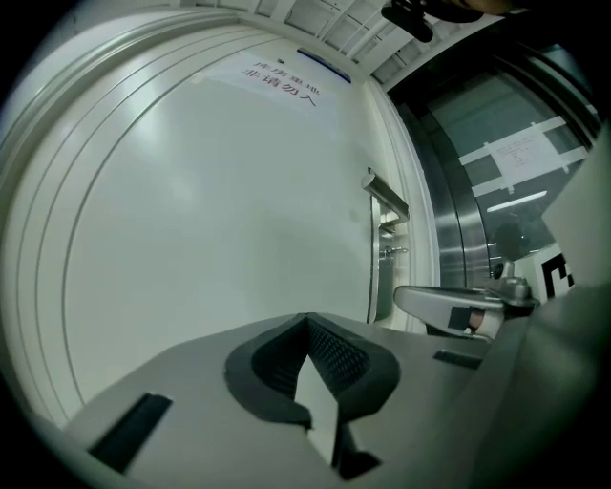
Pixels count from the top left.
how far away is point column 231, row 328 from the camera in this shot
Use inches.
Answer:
4.9
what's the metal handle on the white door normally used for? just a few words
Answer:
opening and closing the door
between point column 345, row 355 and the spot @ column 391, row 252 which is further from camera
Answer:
spot @ column 391, row 252
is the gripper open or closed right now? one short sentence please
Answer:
the gripper looks partly open, with a gap between its two black fingers.
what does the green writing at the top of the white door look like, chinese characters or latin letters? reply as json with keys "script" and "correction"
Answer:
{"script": "chinese characters", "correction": "the writing is red, not green"}
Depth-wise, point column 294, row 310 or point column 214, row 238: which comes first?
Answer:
point column 214, row 238
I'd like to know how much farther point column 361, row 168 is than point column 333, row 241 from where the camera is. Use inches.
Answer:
3.1
